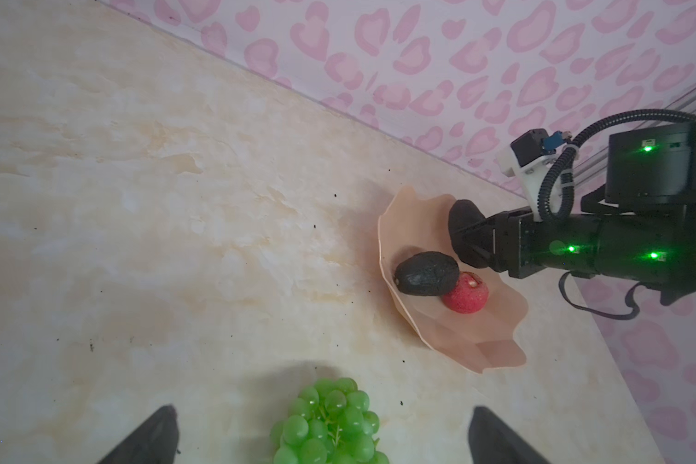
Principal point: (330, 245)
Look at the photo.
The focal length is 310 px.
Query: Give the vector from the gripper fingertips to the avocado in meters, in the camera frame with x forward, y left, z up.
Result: [0.292, -0.130, 0.019]
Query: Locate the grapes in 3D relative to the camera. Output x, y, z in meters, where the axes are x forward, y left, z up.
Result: [0.212, 0.001, -0.133]
